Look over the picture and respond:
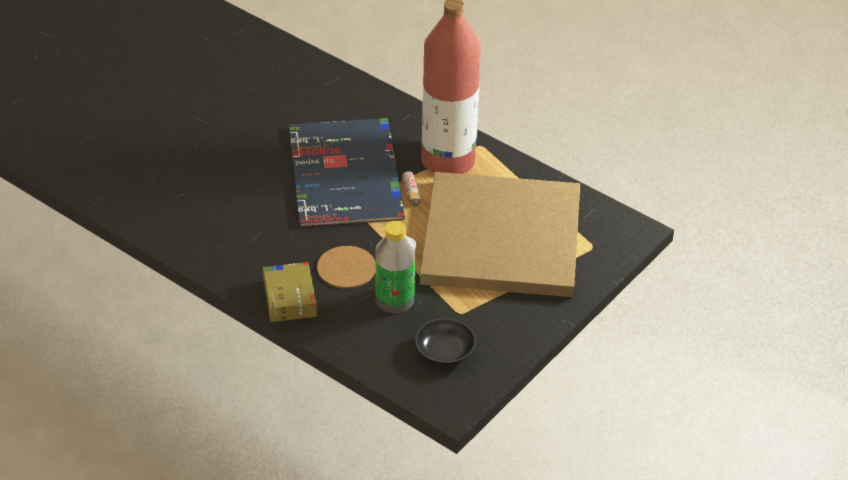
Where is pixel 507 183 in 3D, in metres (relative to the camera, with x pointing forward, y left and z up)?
(3.016, -0.133, 0.090)

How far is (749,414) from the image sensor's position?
350.1 centimetres

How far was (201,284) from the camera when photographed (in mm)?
2873

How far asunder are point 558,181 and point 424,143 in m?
0.225

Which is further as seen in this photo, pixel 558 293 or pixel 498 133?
pixel 498 133

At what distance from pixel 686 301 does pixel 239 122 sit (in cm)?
104.2

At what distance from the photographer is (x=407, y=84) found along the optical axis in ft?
13.736

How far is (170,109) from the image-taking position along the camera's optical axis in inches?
124.89

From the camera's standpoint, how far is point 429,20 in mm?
4358

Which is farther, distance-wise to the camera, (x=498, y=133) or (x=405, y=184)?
(x=498, y=133)

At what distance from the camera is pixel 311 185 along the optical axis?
3.025 m

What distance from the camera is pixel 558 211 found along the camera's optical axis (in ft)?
9.744

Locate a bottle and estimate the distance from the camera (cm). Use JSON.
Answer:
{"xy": [450, 93], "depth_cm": 294.3}

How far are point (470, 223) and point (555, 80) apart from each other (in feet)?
4.333

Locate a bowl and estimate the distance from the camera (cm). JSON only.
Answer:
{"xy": [445, 341], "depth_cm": 279.0}

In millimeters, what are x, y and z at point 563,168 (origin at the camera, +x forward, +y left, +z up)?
(3992, -293, 150)

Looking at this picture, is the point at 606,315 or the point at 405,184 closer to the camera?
the point at 405,184

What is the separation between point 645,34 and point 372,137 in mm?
1390

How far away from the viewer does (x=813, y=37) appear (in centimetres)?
433.9
